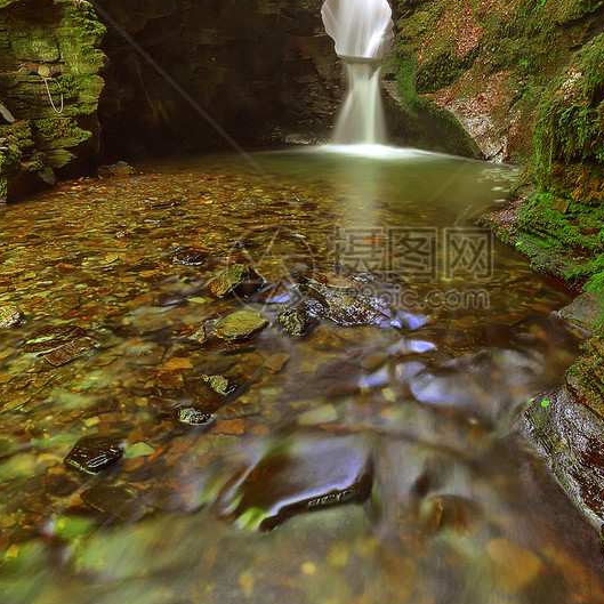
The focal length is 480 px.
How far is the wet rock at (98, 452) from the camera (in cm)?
218.9
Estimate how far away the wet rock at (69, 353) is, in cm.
281.8
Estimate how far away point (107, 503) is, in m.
1.999
